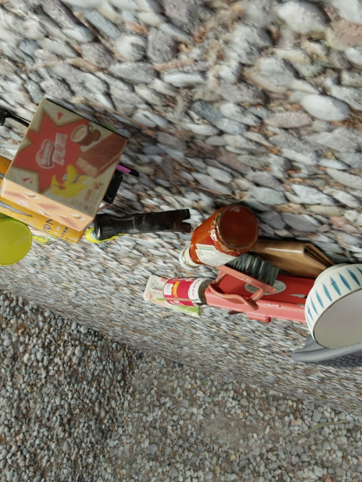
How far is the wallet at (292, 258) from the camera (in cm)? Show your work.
Opposite edges: (250, 251), (334, 264)
Physical size across the line of sight ≈ 11.0 cm
Size in the image = √((334 − 250)² + (264 − 251)²) = 85 px
Focal length ≈ 620 px
Distance from the camera = focal length × physical size ÷ size in the image = 620 × 11.0 ÷ 85 = 80.2 cm
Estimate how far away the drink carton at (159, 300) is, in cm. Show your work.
Opposite edges: (144, 289), (200, 308)
Physical size across the line of sight ≈ 11.9 cm
Size in the image = √((200 − 144)² + (308 − 289)²) = 59 px
Distance from the camera = focal length × physical size ÷ size in the image = 620 × 11.9 ÷ 59 = 125.1 cm
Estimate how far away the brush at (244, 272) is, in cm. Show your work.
Opposite edges: (216, 268), (275, 290)
Physical size across the line of sight ≈ 8.4 cm
Size in the image = √((275 − 216)² + (290 − 268)²) = 63 px
Distance from the camera = focal length × physical size ÷ size in the image = 620 × 8.4 ÷ 63 = 82.7 cm
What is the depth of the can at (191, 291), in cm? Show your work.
Opposite edges: (163, 287), (207, 287)
Physical size across the line of sight ≈ 8.2 cm
Size in the image = 207 − 163 = 44 px
Distance from the camera = focal length × physical size ÷ size in the image = 620 × 8.2 ÷ 44 = 115.5 cm
